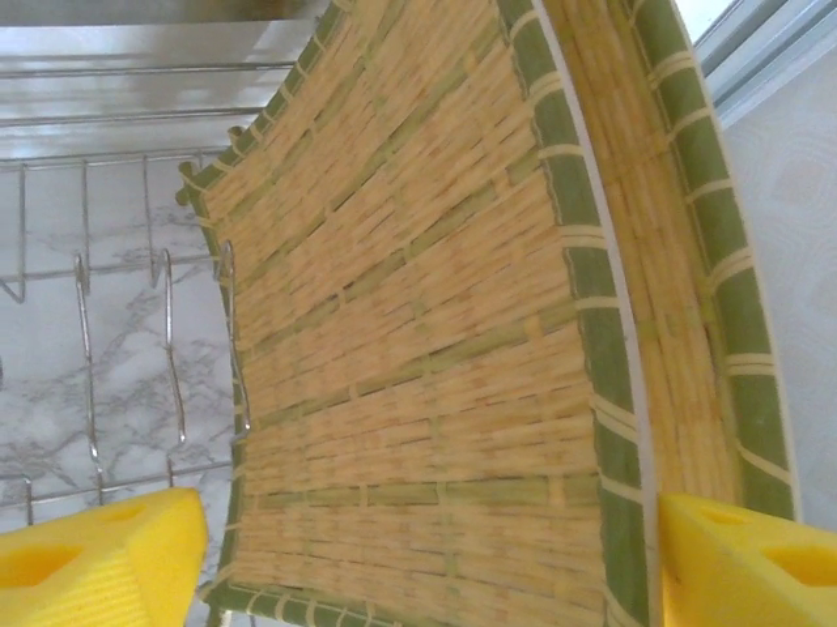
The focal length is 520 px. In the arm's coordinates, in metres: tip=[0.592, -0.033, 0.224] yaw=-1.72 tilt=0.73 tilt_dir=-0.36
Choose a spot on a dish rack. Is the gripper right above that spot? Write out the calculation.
Dish rack: at (68, 470)
Going straight down, the gripper lands at: (382, 494)
Error right in the picture ≈ -0.147 m
Error up in the picture ≈ 0.003 m
Picture right, in the arm's axes = (cos(yaw), sin(yaw)) = (cos(-1.72), sin(-1.72)) = (-0.149, -0.989)
Picture up, in the arm's axes = (-sin(yaw), cos(yaw)) = (0.989, -0.149)
Move = error right * picture right + error up * picture up = -0.147 * (-0.149, -0.989) + 0.003 * (0.989, -0.149) = (0.025, 0.145) m
Target = tip + move = (0.592, -0.033) + (0.025, 0.145) = (0.617, 0.112) m
Length of the move = sqrt(0.025^2 + 0.145^2) = 0.147 m
Lined up (within 0.02 m)? 0.147 >= 0.02, so no
